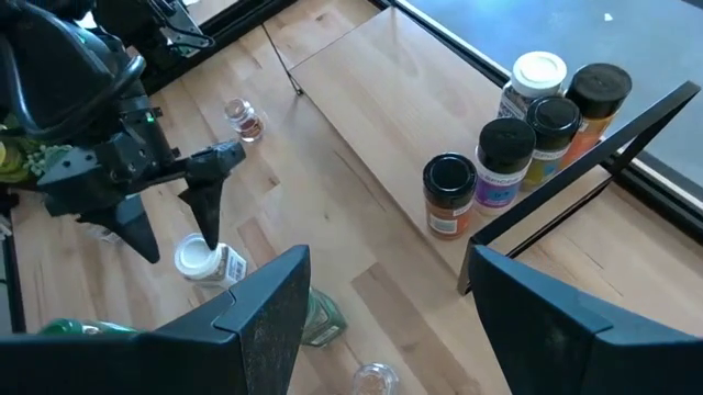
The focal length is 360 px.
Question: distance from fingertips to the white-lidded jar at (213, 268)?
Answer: Something like 318 mm.

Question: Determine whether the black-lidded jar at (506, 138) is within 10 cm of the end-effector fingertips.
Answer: Nope

